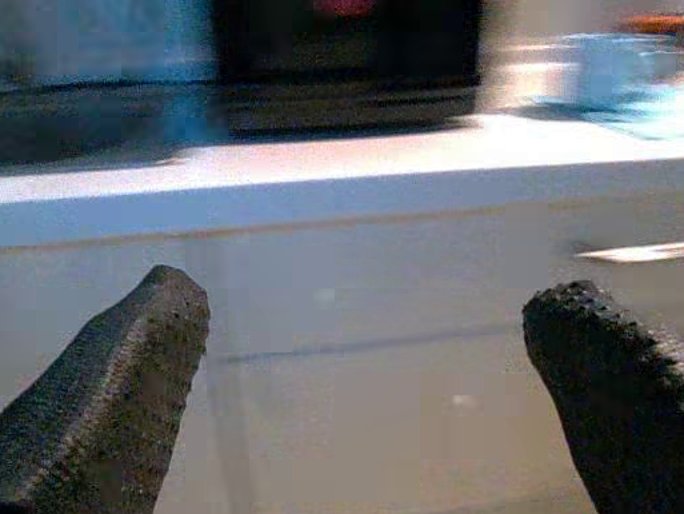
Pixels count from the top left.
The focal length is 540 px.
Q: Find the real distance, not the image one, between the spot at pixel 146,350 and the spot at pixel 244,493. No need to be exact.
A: Approximately 56cm
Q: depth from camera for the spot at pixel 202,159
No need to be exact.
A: Approximately 47cm
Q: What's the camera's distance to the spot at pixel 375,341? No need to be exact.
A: Approximately 51cm
